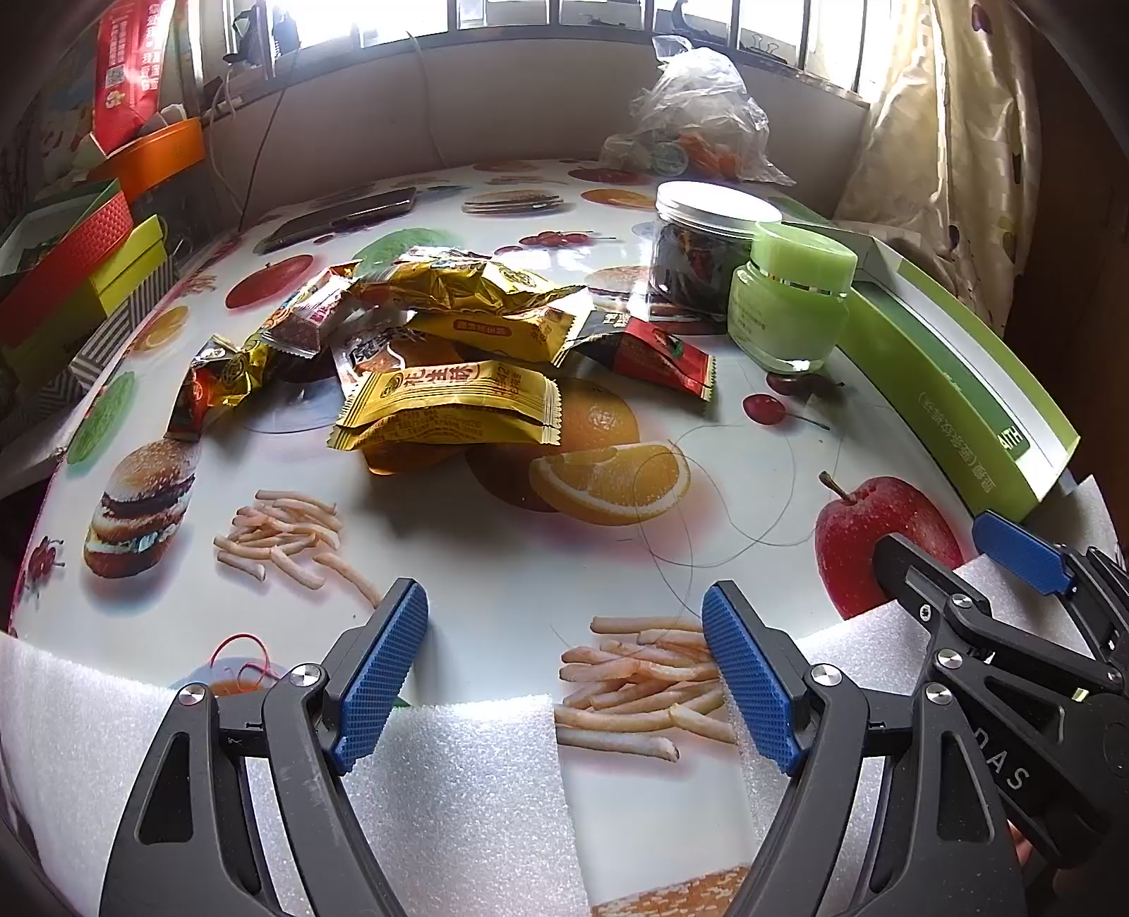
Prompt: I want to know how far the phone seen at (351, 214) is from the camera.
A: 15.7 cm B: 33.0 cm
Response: B

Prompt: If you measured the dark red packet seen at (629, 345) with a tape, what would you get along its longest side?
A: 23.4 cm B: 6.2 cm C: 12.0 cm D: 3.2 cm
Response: B

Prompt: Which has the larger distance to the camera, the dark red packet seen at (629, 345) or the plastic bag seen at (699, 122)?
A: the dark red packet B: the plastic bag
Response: B

